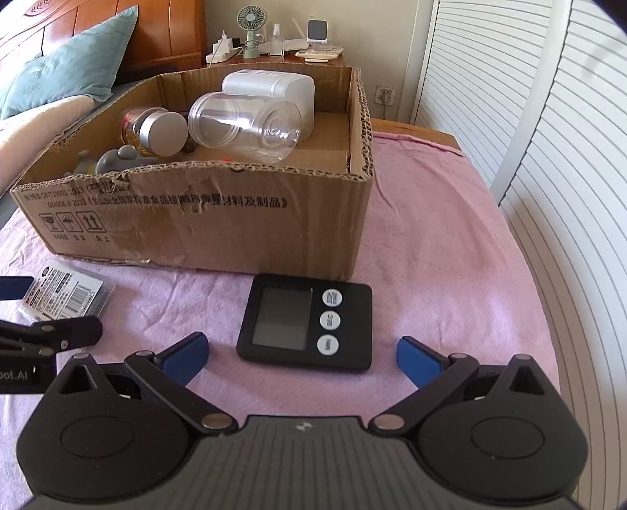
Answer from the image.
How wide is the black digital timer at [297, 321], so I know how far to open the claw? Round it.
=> About 7 cm across.
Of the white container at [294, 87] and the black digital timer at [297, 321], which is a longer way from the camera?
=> It's the white container.
